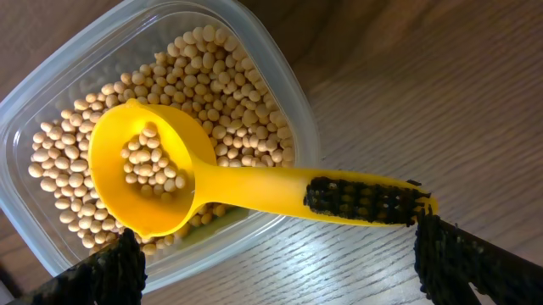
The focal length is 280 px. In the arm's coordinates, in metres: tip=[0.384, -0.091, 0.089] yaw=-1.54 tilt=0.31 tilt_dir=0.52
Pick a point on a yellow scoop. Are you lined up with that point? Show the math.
Yellow scoop: pixel (263, 189)
Where the gripper would land: (278, 218)
Error right in the picture ~ -0.007 m
Error up in the picture ~ 0.015 m
Picture right, in the arm's axes = (cos(yaw), sin(yaw)) = (cos(-1.54), sin(-1.54)) = (0.031, -1.000)
Picture up, in the arm's axes = (-sin(yaw), cos(yaw)) = (1.000, 0.031)
Move = error right * picture right + error up * picture up = -0.007 * (0.031, -1.000) + 0.015 * (1.000, 0.031) = (0.015, 0.007) m
Goal = tip + move = (0.384, -0.091) + (0.015, 0.007) = (0.399, -0.084) m
Distance to move = sqrt(0.015**2 + 0.007**2) = 0.017 m
Lined up (within 0.02 m)? 0.017 < 0.02, so yes
